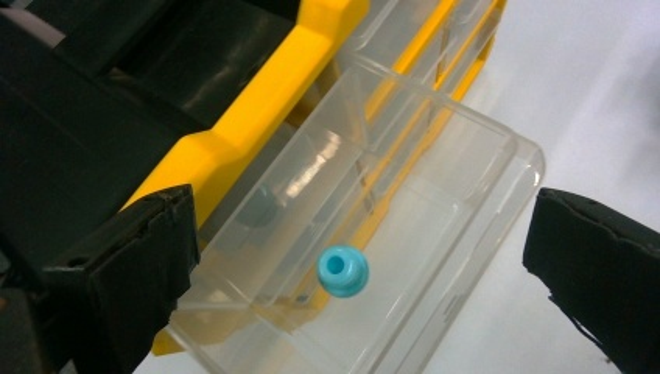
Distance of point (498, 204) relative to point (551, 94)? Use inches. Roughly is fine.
16 inches.
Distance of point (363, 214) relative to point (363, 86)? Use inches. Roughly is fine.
7 inches.
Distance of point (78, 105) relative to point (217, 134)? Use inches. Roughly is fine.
2 inches.
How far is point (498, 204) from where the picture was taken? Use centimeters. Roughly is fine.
10 centimeters.
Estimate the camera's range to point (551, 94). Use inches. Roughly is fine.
17 inches.
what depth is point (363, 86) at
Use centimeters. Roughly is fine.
14 centimeters.
